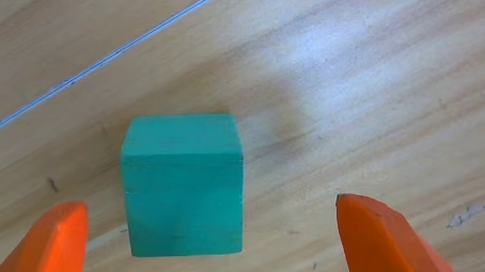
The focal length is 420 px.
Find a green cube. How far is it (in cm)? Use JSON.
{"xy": [182, 160], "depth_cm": 13.5}
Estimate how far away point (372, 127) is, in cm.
17.2
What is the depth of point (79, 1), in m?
0.150
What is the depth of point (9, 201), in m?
0.189
